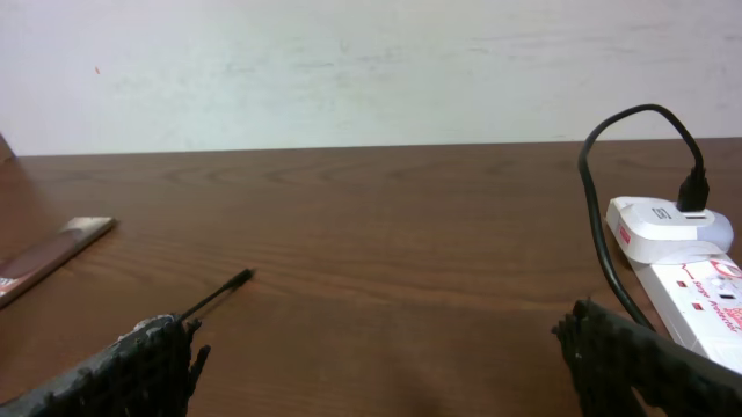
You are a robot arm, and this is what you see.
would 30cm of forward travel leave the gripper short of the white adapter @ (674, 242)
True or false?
false
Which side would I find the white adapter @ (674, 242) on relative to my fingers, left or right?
right
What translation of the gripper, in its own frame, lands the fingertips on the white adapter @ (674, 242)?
right: 23.7cm, then down: 7.4cm, then forward: 18.1cm
